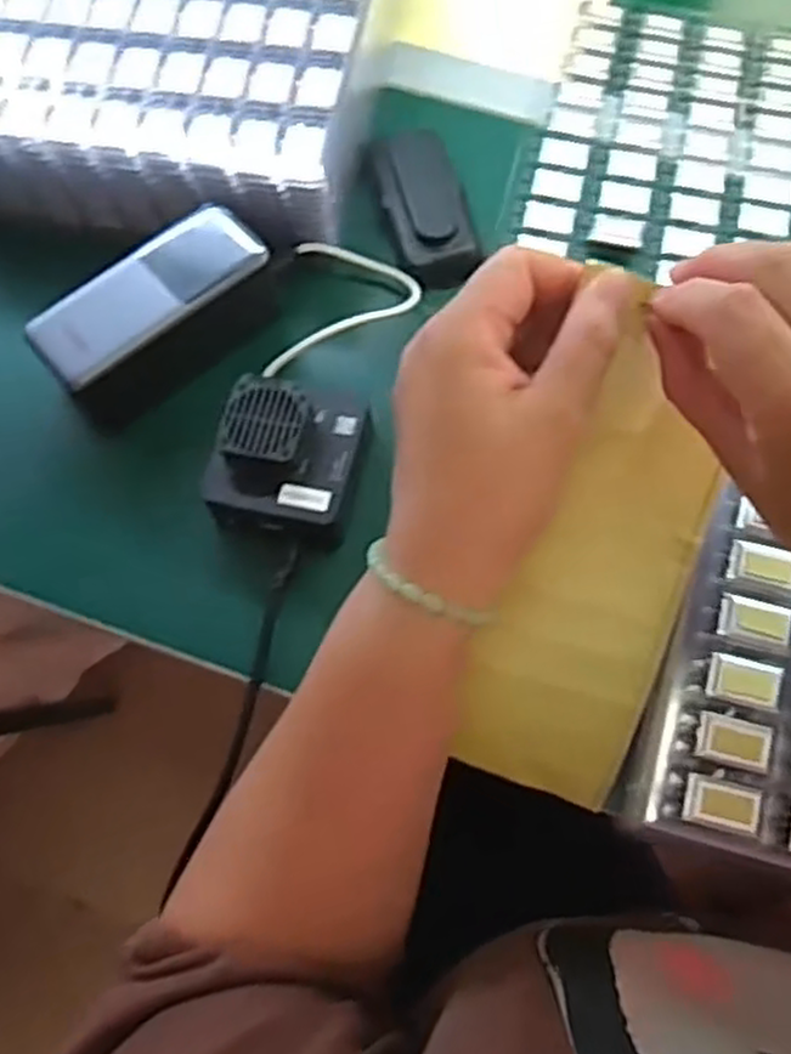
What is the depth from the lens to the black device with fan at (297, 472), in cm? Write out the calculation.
Edge pixels: (305, 388), (269, 532)
Actual size across the line of sight: about 7.8 cm
Size in the image = sqrt((305 - 269)^2 + (532 - 388)^2) = 148 px
Focal length: about 880 px
Distance from the camera = focal length * actual size / size in the image = 880 * 7.8 / 148 = 46.4 cm
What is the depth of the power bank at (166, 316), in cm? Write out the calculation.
Edge pixels: (59, 383), (265, 243)
Actual size across the line of sight: about 13.9 cm
Size in the image = sqrt((265 - 59)^2 + (383 - 243)^2) = 249 px
Distance from the camera = focal length * actual size / size in the image = 880 * 13.9 / 249 = 49.1 cm
